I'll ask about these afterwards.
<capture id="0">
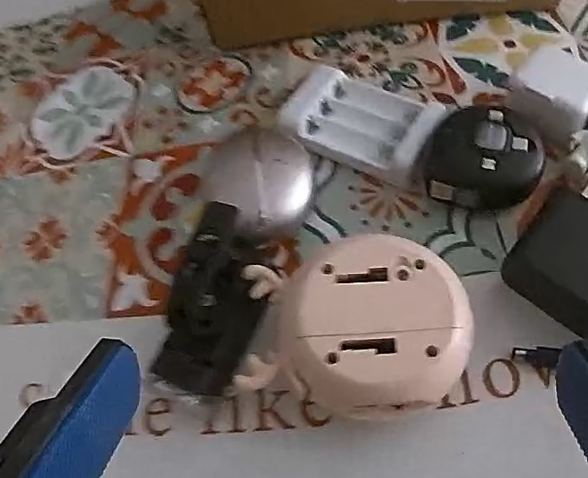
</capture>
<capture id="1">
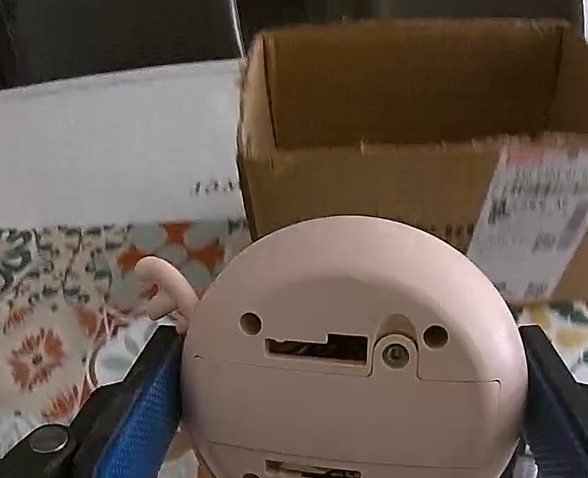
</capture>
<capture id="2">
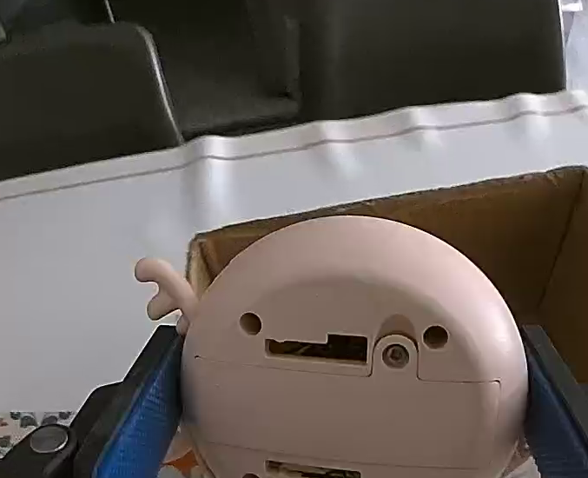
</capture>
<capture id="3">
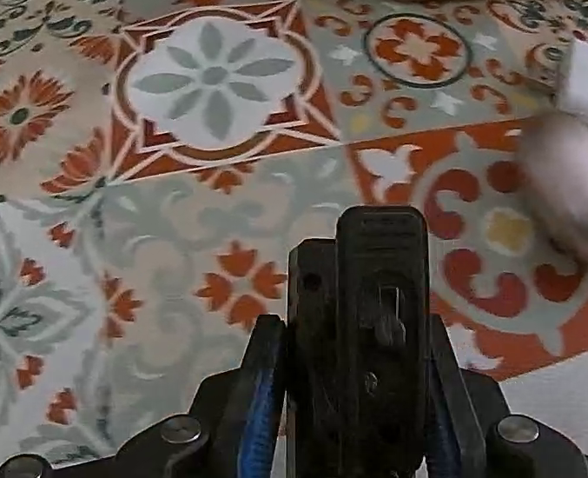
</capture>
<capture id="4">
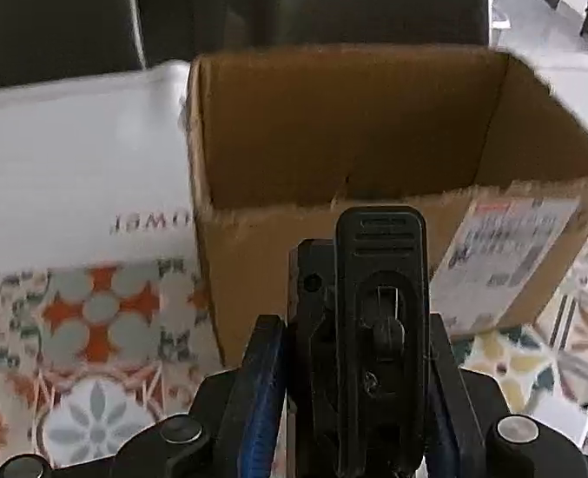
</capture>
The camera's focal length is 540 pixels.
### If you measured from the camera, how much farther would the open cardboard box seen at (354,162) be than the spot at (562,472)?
Approximately 0.349 m.

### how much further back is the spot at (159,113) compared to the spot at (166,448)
by 0.479 m

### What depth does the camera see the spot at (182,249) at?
Maybe 0.426 m.

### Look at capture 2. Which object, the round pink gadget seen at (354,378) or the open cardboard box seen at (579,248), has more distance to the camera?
The open cardboard box, it's more distant.

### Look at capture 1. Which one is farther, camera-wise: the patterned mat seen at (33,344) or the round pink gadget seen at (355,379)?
The patterned mat is further away.

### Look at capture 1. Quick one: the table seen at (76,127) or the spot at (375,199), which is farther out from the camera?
The farther one is the table seen at (76,127).

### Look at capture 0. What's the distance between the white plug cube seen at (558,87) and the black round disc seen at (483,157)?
Around 0.061 m, point to point.

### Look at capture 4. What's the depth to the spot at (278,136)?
Roughly 0.384 m from the viewpoint.

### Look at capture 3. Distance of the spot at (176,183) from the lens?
Its depth is about 0.195 m.

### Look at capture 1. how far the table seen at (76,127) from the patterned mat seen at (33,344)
It's about 0.308 m.

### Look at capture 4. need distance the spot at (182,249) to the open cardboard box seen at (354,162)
About 0.154 m, straight-line.

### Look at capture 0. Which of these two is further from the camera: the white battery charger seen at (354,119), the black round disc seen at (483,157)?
That's the white battery charger.

